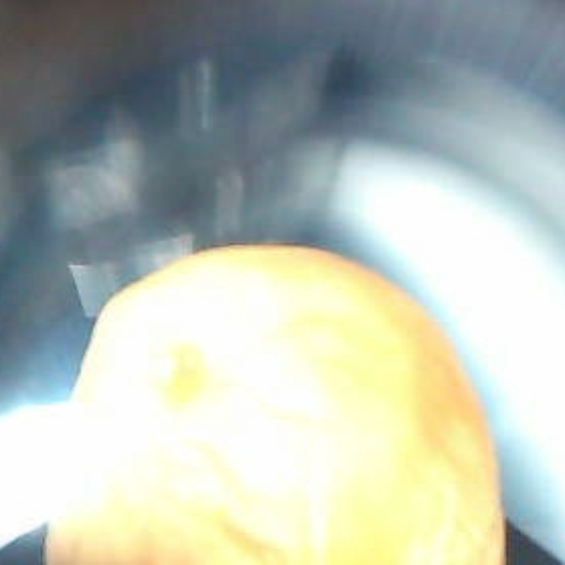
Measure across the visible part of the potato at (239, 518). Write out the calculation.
Physical size ≈ 4.5 cm
Endpoints: (55, 518), (503, 518)
Size in pixels = 503 − 55 = 448 px
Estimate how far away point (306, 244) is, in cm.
17.4
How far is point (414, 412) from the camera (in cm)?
8.6
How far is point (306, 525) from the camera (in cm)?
7.9
